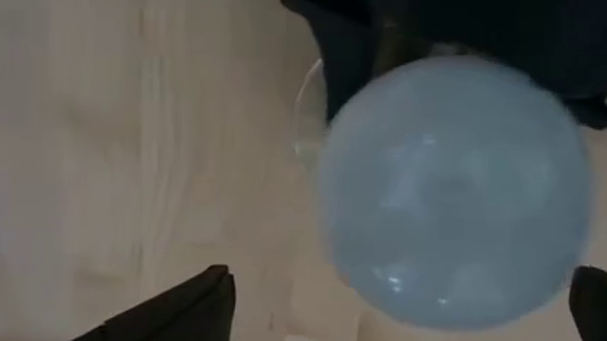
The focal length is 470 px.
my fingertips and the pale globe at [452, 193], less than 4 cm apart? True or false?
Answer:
true
